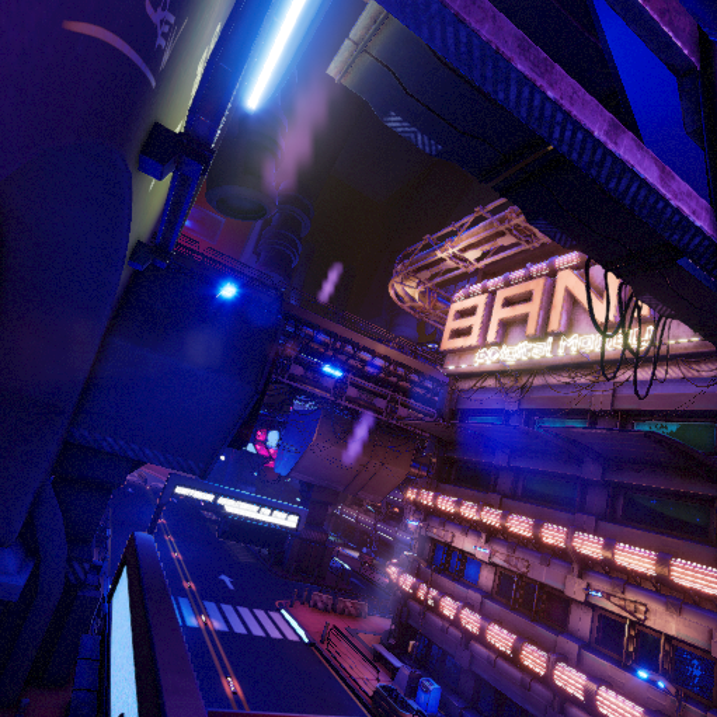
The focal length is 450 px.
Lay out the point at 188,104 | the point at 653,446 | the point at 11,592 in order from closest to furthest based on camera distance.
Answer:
the point at 188,104 → the point at 11,592 → the point at 653,446

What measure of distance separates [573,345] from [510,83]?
21280 millimetres

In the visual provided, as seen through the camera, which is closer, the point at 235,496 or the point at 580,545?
the point at 235,496

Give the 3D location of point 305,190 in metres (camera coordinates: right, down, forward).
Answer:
(-8.97, -27.92, 73.45)

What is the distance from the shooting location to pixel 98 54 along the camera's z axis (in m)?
2.93

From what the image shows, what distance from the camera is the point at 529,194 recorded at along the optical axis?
9.90m

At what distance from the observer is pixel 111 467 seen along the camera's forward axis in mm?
15946

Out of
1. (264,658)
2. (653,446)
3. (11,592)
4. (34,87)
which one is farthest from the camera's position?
(264,658)

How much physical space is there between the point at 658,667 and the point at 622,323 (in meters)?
12.4

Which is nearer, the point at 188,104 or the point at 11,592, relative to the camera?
the point at 188,104

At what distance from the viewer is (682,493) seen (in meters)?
16.6

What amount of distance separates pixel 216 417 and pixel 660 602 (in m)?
16.4

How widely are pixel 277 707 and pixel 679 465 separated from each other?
17.5 metres

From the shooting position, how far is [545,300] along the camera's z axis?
76.4ft

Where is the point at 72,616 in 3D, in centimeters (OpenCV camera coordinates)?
(-943, 847, 1458)

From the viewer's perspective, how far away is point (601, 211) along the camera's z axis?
9860 mm

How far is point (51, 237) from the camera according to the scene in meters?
9.30

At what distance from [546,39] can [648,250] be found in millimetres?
5994

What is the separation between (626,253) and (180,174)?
397 inches

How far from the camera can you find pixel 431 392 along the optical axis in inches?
1484

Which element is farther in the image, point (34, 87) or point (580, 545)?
point (580, 545)

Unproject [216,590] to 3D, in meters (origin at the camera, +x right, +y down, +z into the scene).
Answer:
(-9.13, 14.79, 28.73)

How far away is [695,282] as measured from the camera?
11380 mm
